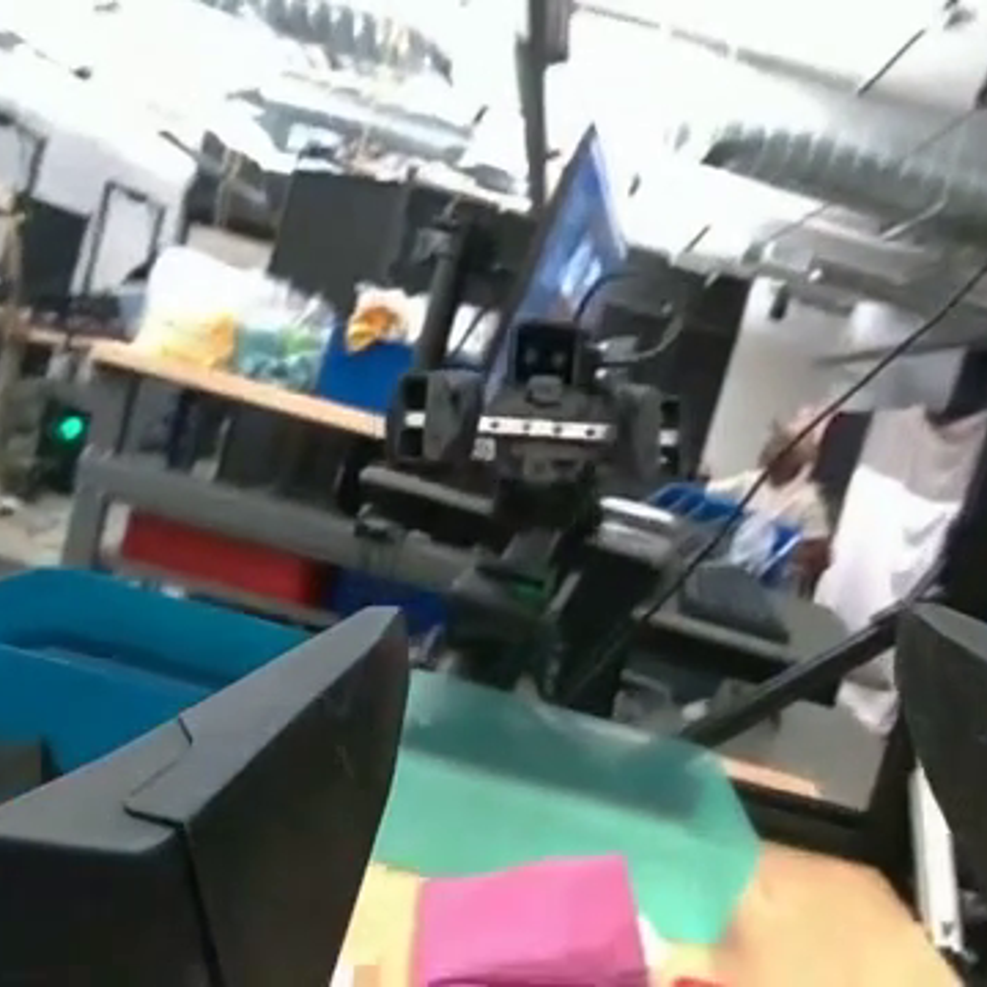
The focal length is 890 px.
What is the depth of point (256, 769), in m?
0.07
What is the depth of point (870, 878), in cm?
71.9
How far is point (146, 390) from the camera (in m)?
2.38
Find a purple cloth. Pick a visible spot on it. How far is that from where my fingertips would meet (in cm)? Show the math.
Where the fingertips would meet: at (640, 658), depth ≈ 11.0 cm
Purple cloth: at (530, 928), depth ≈ 44.6 cm
Forward = object depth − fingertip depth = 44.6 − 11.0 = 33.6 cm
Right of the fingertips ≈ -2.4 cm
Down from the fingertips ≈ 19.5 cm
Straight-line distance = √(forward² + right² + down²) = √(33.6² + (-2.4)² + 19.5²) = 38.9 cm
